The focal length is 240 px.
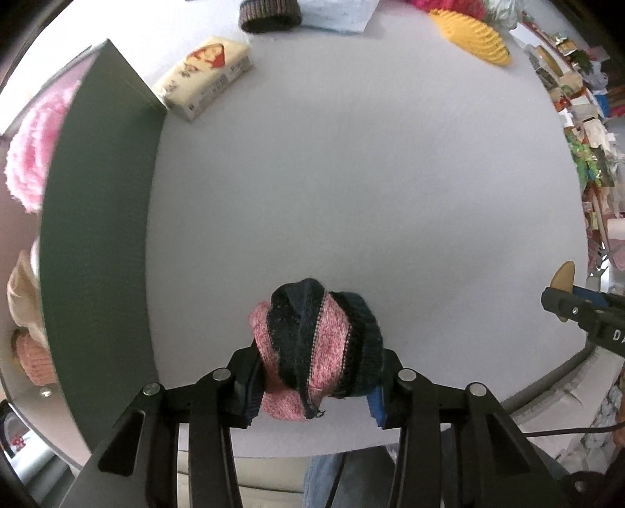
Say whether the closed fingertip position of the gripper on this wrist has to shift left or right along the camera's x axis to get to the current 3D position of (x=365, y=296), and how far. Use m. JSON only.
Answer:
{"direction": "right", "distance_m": 0.032}

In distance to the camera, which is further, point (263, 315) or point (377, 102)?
point (377, 102)

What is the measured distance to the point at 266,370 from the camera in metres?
0.08

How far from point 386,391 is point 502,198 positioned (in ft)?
0.62

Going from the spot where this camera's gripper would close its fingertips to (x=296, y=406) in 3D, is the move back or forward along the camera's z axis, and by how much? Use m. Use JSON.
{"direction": "back", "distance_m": 0.059}

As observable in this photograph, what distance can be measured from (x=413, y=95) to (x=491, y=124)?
89 millimetres

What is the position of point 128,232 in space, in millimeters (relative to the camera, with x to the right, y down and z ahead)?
(-129, -24, 130)

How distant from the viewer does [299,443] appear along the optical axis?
0.15 metres

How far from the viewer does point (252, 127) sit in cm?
13.5

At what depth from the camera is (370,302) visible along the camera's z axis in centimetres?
14.8

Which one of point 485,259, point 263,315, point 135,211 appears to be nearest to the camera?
point 263,315

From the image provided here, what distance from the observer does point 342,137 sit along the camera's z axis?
0.14 m

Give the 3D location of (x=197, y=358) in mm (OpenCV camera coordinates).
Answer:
(-79, 62, 140)

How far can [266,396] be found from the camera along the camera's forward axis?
0.08 meters

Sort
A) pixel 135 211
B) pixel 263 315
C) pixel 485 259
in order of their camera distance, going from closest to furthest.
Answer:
pixel 263 315 → pixel 135 211 → pixel 485 259

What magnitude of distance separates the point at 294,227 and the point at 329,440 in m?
0.16

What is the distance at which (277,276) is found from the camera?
0.466 ft

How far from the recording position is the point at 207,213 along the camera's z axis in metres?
0.14

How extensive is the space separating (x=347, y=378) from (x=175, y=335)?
12.6cm

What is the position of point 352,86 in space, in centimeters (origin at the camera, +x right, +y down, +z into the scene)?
(2.8, -13.1, 13.8)

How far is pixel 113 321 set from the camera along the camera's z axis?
0.12 m

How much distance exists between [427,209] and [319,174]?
0.08m

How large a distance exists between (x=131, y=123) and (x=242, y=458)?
27.2 centimetres

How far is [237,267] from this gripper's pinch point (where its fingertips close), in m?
0.06

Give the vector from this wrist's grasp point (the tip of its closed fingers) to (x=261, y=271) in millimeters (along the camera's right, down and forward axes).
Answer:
(-31, -32, 10)
